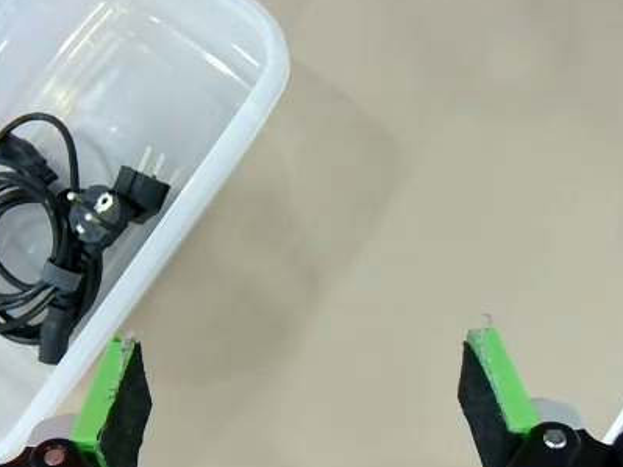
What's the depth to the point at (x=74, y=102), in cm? Approx. 40.5 cm.
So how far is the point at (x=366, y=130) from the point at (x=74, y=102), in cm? Approx. 22.5 cm.
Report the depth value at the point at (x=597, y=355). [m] Approx. 0.389 m.
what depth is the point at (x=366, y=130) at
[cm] Approx. 40.3 cm.
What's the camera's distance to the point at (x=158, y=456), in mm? Approx. 401 mm.
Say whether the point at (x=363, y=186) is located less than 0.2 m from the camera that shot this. No.
